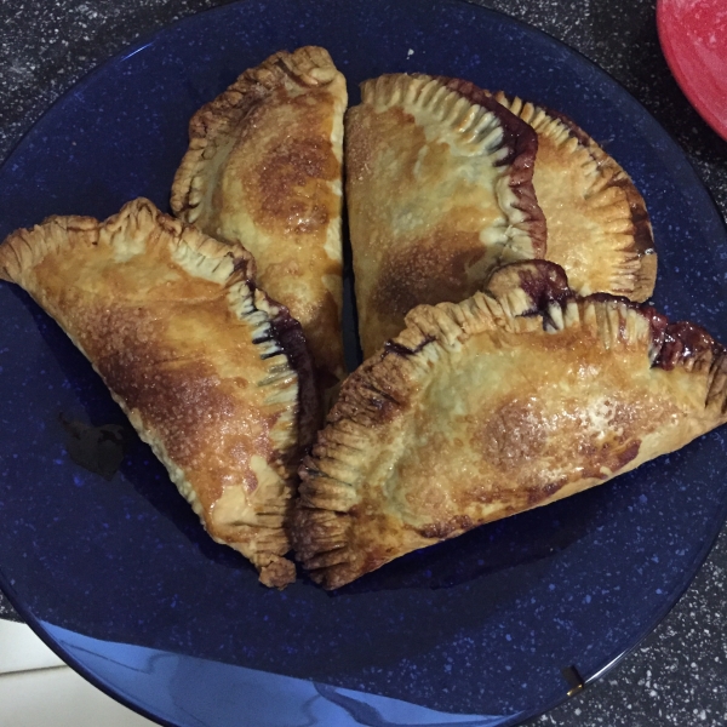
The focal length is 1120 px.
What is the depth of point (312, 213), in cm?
40.7
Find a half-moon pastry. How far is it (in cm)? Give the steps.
Pixel: (278, 187)
Endpoints: (256, 68), (321, 388)
Apparent size = sqrt((321 - 256)^2 + (388 - 68)^2) = 327 px
Actual size: about 12.0 cm
Distance from the camera = focal length * actual size / apparent size = 1120 * 12.0 / 327 = 41.1 cm
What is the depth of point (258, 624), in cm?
38.0
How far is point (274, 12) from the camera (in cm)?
43.4
